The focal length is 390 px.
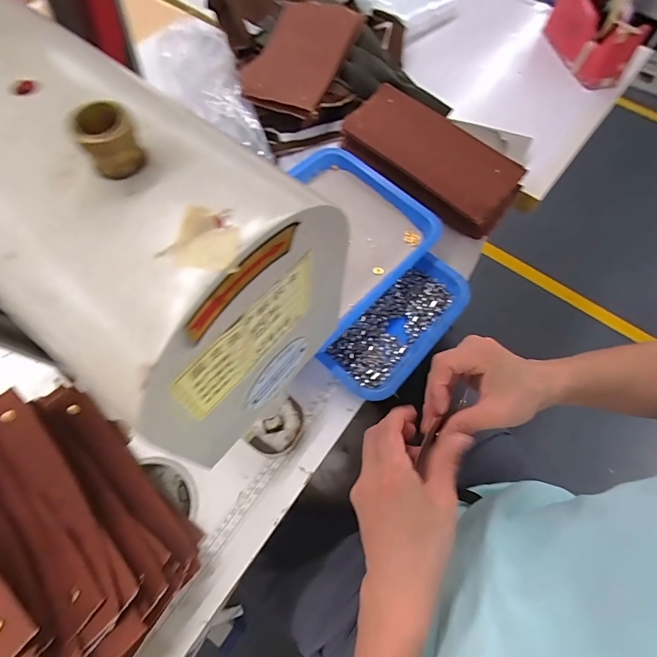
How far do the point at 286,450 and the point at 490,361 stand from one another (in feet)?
0.852

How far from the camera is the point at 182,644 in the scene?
1.245 ft

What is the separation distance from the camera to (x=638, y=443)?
0.548 meters

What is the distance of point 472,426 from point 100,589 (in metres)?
0.351

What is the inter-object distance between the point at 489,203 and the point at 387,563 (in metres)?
0.472

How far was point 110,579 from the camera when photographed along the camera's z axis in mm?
339

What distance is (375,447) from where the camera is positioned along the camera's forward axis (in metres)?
0.323

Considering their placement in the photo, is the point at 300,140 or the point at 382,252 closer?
the point at 382,252

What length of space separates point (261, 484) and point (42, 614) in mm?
211

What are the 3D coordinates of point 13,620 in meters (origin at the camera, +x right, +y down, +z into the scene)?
(-0.237, 0.220, 0.293)

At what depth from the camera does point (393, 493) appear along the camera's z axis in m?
0.299

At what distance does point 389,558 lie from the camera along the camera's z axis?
29.7 centimetres

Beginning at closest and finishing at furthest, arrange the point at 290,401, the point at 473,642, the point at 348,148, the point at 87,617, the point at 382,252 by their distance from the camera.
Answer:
the point at 473,642
the point at 87,617
the point at 290,401
the point at 382,252
the point at 348,148

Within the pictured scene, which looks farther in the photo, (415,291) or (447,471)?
(415,291)

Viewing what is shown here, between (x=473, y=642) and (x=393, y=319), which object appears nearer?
(x=473, y=642)

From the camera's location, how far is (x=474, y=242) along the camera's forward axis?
58.3 centimetres

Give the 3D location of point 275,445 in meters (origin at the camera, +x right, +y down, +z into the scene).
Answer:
(-0.064, 0.141, 0.469)

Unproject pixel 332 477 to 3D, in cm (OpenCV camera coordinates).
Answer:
(1.0, 34.9, 91.1)

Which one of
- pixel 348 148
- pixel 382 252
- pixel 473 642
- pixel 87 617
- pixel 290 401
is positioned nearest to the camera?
pixel 473 642

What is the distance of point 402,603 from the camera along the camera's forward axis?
0.282 m

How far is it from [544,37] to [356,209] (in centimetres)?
62.8

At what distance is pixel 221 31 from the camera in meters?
0.731

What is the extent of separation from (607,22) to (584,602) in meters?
0.910
